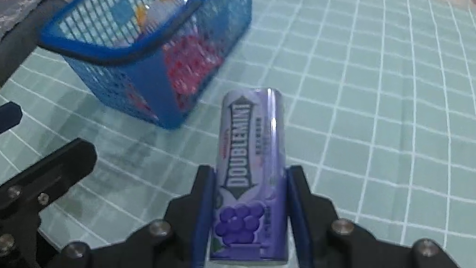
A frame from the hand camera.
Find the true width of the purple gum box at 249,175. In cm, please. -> about 2.7 centimeters
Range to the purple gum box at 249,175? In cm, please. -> about 10.7 centimeters
